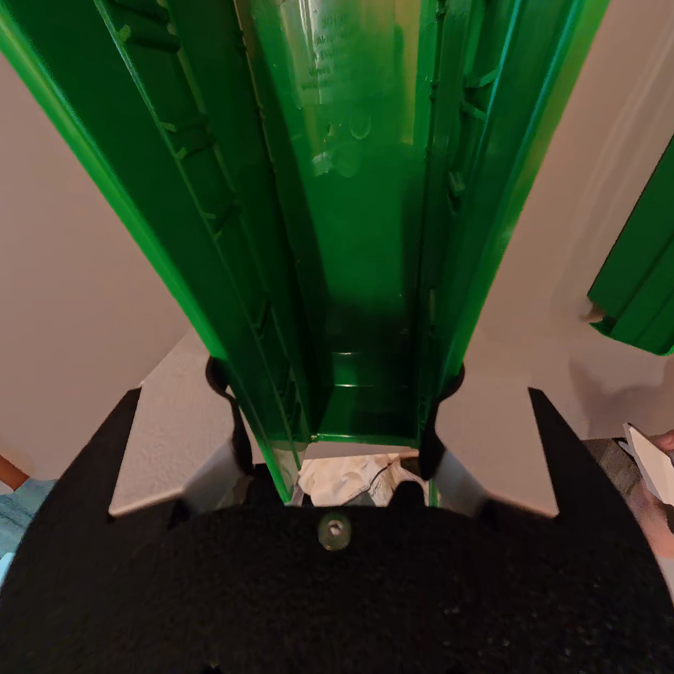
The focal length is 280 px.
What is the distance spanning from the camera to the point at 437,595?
0.140 ft

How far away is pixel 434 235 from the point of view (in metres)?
0.115

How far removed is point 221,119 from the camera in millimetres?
100

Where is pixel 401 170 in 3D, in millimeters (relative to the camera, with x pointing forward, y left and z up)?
(136, -31, 80)

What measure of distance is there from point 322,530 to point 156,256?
0.073 metres

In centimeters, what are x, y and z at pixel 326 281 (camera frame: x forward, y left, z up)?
(17.7, 0.6, 3.5)

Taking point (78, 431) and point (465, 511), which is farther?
point (78, 431)

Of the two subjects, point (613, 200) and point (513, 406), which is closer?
point (513, 406)

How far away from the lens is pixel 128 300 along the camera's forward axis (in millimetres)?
328

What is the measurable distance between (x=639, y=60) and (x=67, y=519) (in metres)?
0.378

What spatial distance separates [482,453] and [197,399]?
0.076 metres

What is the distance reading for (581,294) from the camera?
29.1 cm

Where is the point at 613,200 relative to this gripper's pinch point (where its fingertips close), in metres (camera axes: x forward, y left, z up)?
(0.092, -0.240, 0.103)

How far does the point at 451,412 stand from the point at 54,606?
8.6cm

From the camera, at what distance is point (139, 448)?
0.223 feet

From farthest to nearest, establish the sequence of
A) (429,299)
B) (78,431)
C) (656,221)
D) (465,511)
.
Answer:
(78,431), (656,221), (429,299), (465,511)

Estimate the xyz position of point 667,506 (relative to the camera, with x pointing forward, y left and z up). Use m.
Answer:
(0.214, -0.250, -0.128)

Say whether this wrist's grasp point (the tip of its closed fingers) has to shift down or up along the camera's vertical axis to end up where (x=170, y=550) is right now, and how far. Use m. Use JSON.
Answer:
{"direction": "down", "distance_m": 0.050}

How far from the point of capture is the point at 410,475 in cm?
49.4

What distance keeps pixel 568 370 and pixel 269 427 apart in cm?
37.7

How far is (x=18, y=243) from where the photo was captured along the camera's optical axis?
298 millimetres

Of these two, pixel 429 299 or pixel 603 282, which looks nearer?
pixel 429 299

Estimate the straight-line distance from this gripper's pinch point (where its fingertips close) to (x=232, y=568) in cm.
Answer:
12.0

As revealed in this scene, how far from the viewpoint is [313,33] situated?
4.43 inches

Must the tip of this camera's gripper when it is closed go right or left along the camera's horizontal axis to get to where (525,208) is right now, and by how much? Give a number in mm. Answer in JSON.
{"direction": "right", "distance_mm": 168}

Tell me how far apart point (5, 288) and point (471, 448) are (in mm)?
498

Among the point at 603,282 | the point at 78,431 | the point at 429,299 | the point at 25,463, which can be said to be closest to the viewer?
the point at 429,299
